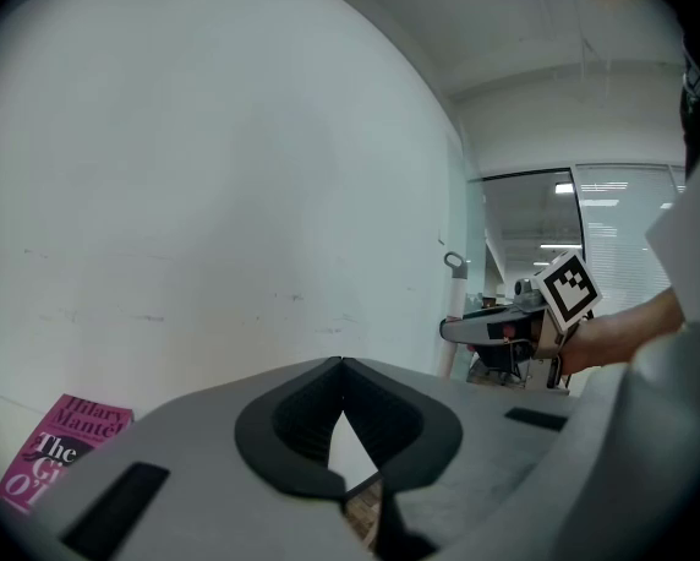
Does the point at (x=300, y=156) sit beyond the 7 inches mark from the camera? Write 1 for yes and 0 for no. 1
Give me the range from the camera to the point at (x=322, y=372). Roughly 91 millimeters.
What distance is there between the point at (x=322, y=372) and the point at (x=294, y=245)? Best guess: 343 millimeters.
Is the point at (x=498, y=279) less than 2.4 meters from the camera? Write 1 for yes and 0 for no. 0
